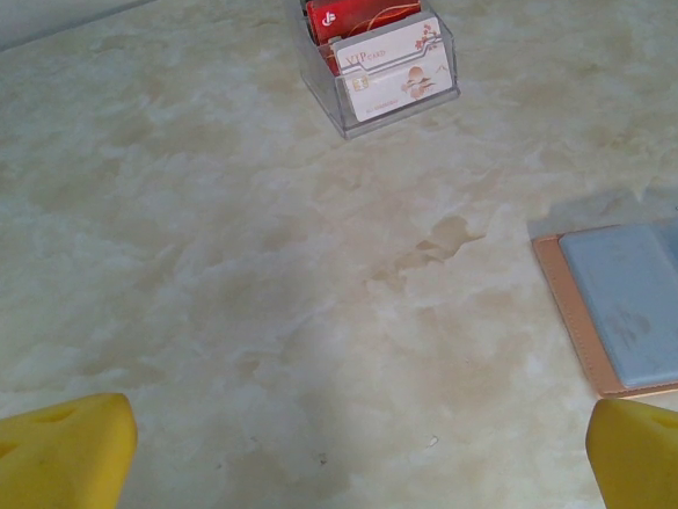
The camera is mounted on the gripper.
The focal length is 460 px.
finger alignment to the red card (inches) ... 0.2 to the right and 3.5 up
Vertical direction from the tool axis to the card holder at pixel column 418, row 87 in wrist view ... up
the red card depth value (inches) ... 13.7
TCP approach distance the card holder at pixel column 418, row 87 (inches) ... 12.3
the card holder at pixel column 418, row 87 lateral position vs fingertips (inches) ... 1.8 to the right
